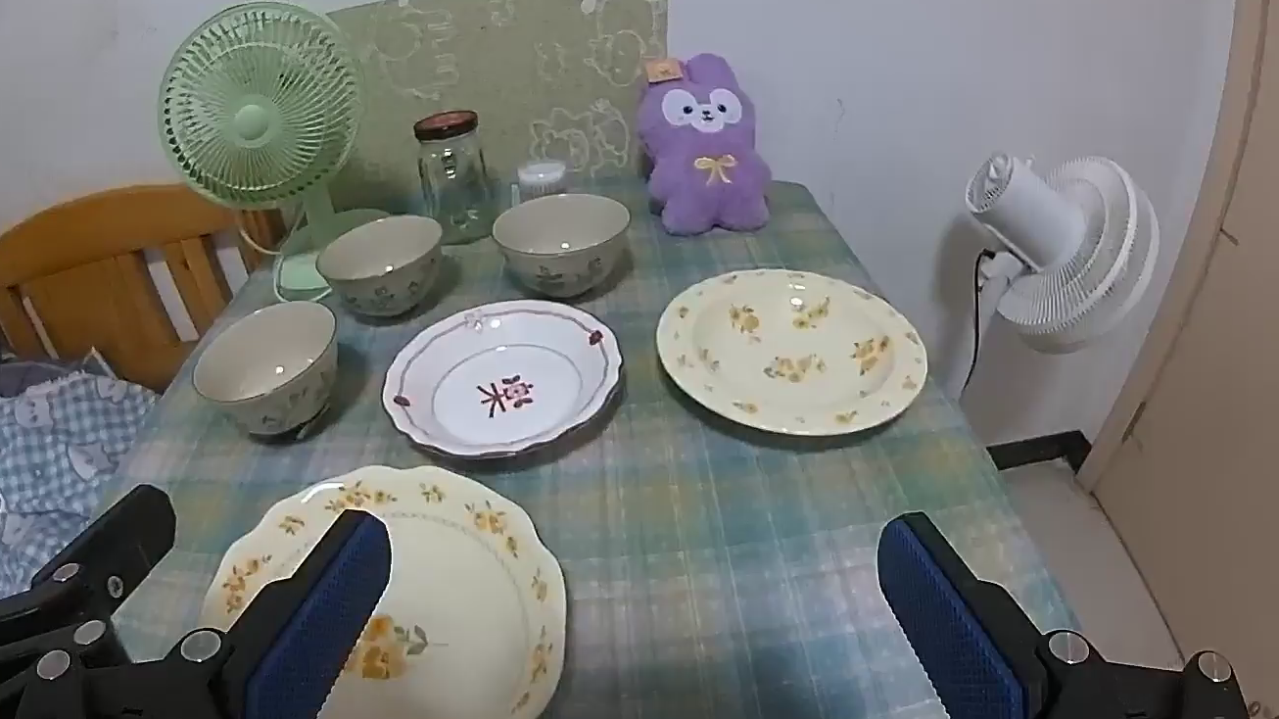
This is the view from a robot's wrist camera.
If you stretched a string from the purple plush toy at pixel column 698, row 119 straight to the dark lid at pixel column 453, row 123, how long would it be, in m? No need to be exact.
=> Close to 0.26m.
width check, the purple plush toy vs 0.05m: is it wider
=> yep
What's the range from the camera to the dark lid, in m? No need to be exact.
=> Roughly 0.59m.
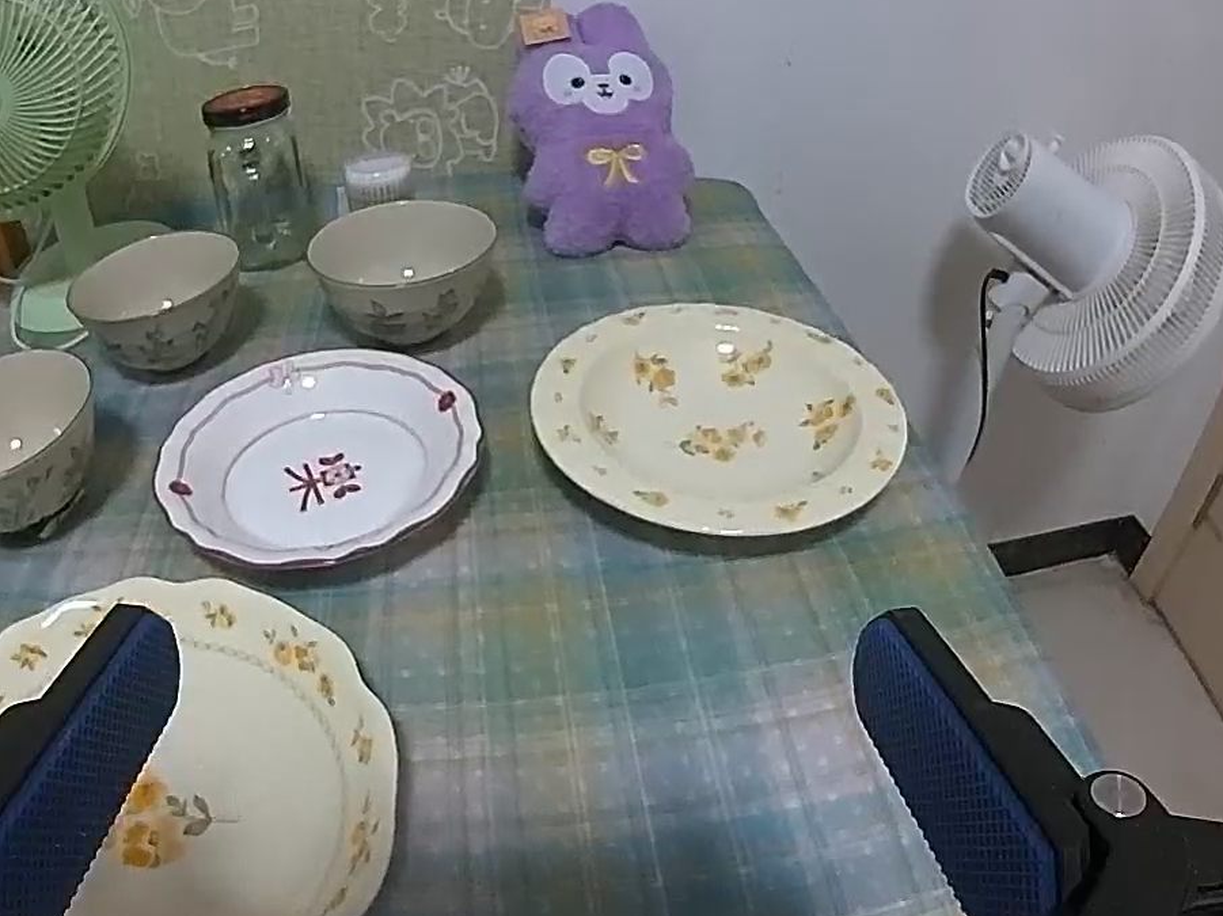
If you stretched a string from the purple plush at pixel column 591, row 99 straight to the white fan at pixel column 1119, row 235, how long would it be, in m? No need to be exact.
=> Close to 0.51m.
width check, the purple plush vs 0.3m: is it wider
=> nope
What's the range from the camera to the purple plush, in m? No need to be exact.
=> Roughly 0.64m.
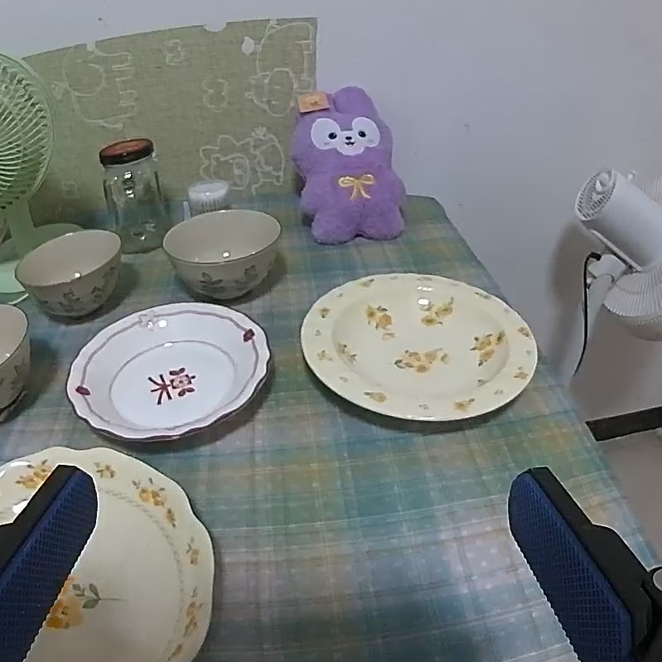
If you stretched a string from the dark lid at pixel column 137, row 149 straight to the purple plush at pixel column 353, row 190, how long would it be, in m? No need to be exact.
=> Close to 0.28m.
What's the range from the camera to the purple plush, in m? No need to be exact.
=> Roughly 0.62m.
